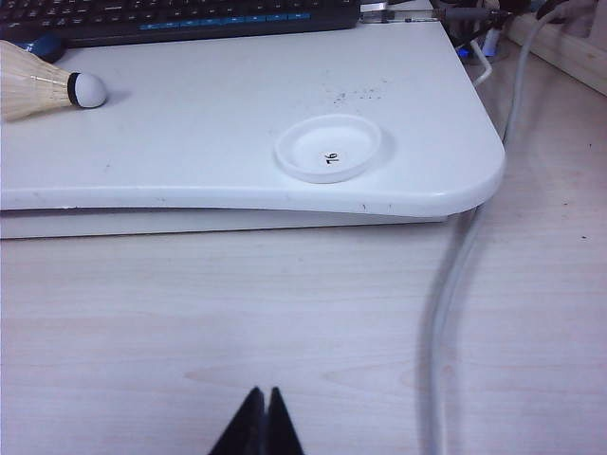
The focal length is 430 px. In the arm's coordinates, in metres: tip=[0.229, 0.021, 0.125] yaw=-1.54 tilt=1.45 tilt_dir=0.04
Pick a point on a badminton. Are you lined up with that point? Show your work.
Badminton: at (48, 90)
Where the gripper would land if lowered vertically: below the image
Offset right in the image ≈ -0.203 m
Offset up in the image ≈ 0.274 m
Image right, in the arm's axes = (cos(yaw), sin(yaw)) = (cos(-1.54), sin(-1.54)) = (0.031, -1.000)
Image up, in the arm's axes = (-sin(yaw), cos(yaw)) = (1.000, 0.031)
Move = offset right × image right + offset up × image up = -0.203 × (0.031, -1.000) + 0.274 × (1.000, 0.031) = (0.268, 0.211) m
Target = tip + move = (0.229, 0.021) + (0.268, 0.211) = (0.497, 0.232) m
Length of the move = √(0.268² + 0.211²) = 0.341 m
Lined up (within 0.02 m)? 0.341 ≥ 0.02, so no
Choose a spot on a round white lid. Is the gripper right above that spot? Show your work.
Round white lid: at (328, 147)
Where the gripper would land if lowered vertically: below the image
Offset right in the image ≈ 0.012 m
Offset up in the image ≈ 0.199 m
Image right, in the arm's axes = (cos(yaw), sin(yaw)) = (cos(-1.54), sin(-1.54)) = (0.031, -1.000)
Image up, in the arm's axes = (-sin(yaw), cos(yaw)) = (1.000, 0.031)
Move = offset right × image right + offset up × image up = 0.012 × (0.031, -1.000) + 0.199 × (1.000, 0.031) = (0.199, -0.006) m
Target = tip + move = (0.229, 0.021) + (0.199, -0.006) = (0.428, 0.015) m
Length of the move = √(0.199² + (-0.006)²) = 0.199 m
Lined up (within 0.02 m)? 0.199 ≥ 0.02, so no
